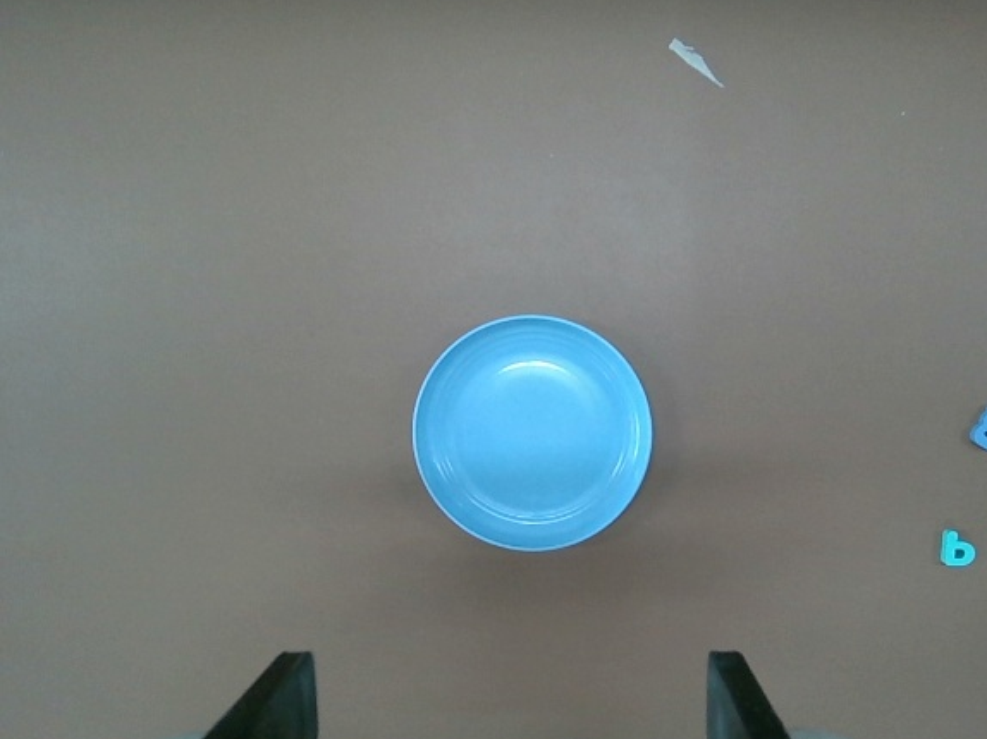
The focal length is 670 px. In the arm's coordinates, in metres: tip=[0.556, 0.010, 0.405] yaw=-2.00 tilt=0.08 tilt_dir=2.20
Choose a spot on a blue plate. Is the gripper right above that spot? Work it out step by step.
Blue plate: pixel (533, 428)
Spot straight below the gripper: (562, 413)
Gap right in the image ≈ -0.024 m
Gap up in the image ≈ -0.013 m
Image right, in the arm's axes = (cos(yaw), sin(yaw)) = (cos(-2.00), sin(-2.00)) = (-0.416, -0.909)
Image up, in the arm's axes = (-sin(yaw), cos(yaw)) = (0.909, -0.416)
Move = gap right × image right + gap up × image up = -0.024 × (-0.416, -0.909) + (-0.013) × (0.909, -0.416) = (-0.002, 0.027) m
Goal = tip + move = (0.556, 0.010) + (-0.002, 0.027) = (0.554, 0.037) m
Distance to move = √((-0.002)² + 0.027²) = 0.027 m
Lined up (within 0.02 m)? 0.027 ≥ 0.02, so no
